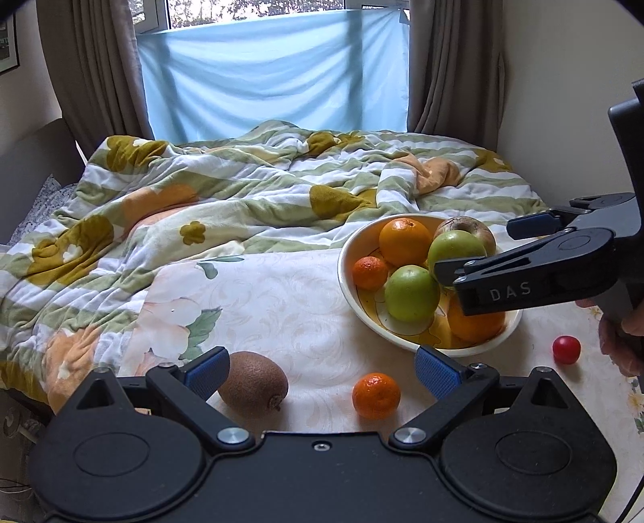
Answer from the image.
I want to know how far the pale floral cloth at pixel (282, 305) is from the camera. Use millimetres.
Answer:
approx. 307 mm
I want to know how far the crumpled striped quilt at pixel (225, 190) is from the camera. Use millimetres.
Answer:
approx. 814 mm
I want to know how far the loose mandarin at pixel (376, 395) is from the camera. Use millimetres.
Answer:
approx. 205 mm
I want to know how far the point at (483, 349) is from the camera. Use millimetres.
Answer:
approx. 219 mm
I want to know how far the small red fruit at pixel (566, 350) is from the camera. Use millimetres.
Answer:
approx. 223 mm
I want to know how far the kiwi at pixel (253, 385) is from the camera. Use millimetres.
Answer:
approx. 207 mm
